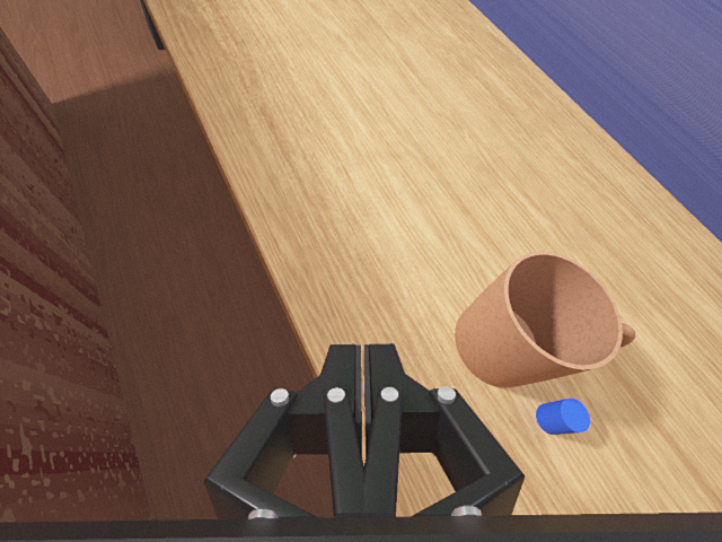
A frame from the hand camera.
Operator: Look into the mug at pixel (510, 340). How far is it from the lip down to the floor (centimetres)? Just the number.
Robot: 9.4
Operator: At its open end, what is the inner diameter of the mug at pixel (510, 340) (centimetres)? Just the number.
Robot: 9.0
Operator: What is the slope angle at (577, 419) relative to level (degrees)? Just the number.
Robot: 0
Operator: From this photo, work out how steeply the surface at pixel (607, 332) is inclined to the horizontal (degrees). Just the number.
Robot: 89
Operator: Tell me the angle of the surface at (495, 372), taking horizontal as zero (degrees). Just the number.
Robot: 87
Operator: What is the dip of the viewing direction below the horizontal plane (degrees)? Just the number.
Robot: 60
